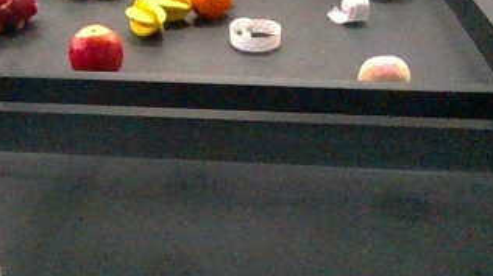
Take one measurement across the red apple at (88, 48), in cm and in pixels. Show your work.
Physical span ≈ 8.8 cm
Endpoints: (69, 48), (122, 48)
Span in pixels = 122 - 69 = 53 px
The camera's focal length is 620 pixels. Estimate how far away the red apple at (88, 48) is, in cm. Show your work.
Distance from the camera = focal length · physical span / span in pixels = 620 · 8.8 / 53 = 102.9 cm
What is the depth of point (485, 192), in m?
0.777
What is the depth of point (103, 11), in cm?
131.8
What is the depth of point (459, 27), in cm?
120.5
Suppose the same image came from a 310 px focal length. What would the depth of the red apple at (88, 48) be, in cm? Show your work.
Distance from the camera = focal length · physical span / span in pixels = 310 · 8.8 / 53 = 51.5 cm
